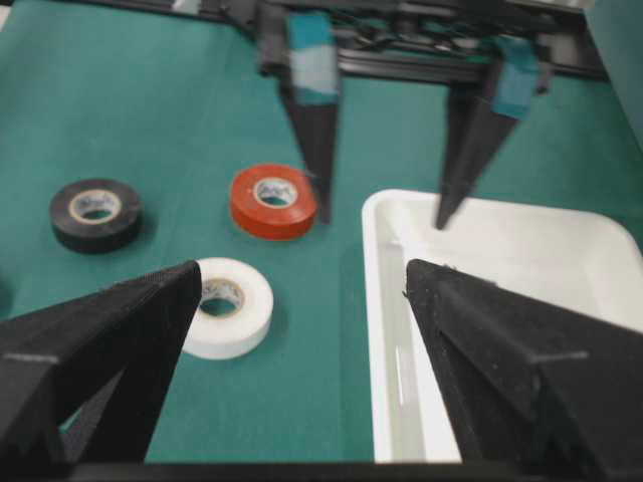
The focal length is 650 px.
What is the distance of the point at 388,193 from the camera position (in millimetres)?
507

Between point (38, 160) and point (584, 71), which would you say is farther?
point (584, 71)

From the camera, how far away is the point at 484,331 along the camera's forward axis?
106 mm

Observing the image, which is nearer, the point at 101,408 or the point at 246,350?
the point at 101,408

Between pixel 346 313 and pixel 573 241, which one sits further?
pixel 573 241

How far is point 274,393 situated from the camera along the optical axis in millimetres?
418

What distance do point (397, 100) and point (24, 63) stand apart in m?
0.373

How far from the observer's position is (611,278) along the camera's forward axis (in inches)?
20.35

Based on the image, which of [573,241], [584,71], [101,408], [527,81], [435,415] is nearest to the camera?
[101,408]

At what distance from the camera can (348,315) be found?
47.1 centimetres

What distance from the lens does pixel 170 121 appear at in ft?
1.982

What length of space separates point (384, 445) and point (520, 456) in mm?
259

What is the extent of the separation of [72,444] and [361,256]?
0.408m

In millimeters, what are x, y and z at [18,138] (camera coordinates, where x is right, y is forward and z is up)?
(-256, 555, 95)

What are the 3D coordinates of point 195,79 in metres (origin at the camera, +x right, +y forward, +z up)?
(-0.124, 0.657, 0.171)

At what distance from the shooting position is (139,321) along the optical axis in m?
0.115

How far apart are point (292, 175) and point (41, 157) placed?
0.210 m

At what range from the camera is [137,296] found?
118mm

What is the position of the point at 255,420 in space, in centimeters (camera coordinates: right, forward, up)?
(-3.9, 40.2, -10.5)

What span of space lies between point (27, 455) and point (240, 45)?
2.256ft

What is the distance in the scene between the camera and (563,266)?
1.776ft

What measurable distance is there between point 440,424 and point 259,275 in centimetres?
15.8

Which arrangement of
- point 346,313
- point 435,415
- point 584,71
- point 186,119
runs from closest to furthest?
point 435,415 → point 346,313 → point 186,119 → point 584,71
